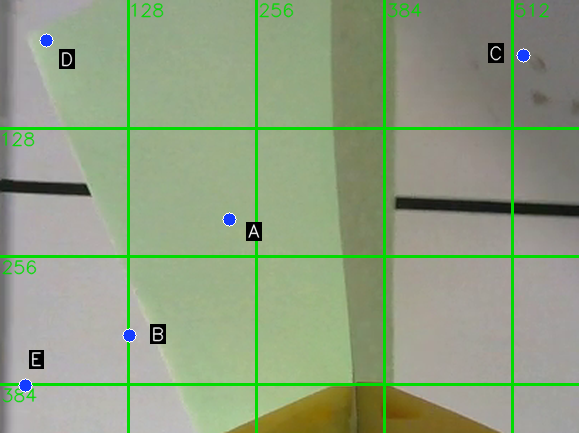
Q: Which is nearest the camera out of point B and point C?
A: point C
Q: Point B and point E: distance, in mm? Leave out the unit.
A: 38
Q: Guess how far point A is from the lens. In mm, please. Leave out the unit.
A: 169
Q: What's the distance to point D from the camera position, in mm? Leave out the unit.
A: 178
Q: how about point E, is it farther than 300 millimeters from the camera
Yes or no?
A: no
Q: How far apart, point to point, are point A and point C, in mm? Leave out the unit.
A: 98
